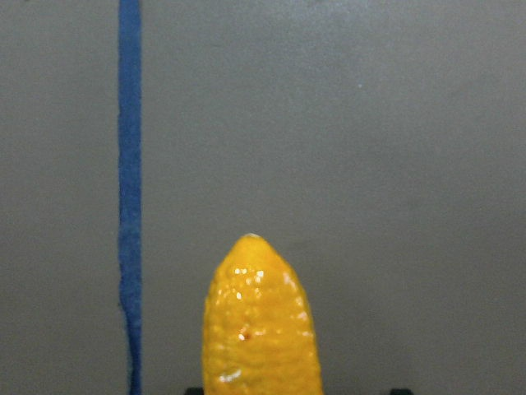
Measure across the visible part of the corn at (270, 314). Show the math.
Physical span ≈ 3.6 cm
Opposite edges: (205, 314), (311, 314)
Span in the image = 311 - 205 = 106 px
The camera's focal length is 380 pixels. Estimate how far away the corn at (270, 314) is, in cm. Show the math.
Depth = focal length × physical span / span in the image = 380 × 3.6 / 106 = 12.9 cm
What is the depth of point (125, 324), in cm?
15.7
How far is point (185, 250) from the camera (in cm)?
15.6
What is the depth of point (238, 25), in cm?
15.6
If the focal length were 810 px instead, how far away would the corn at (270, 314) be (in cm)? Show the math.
Depth = focal length × physical span / span in the image = 810 × 3.6 / 106 = 27.5 cm
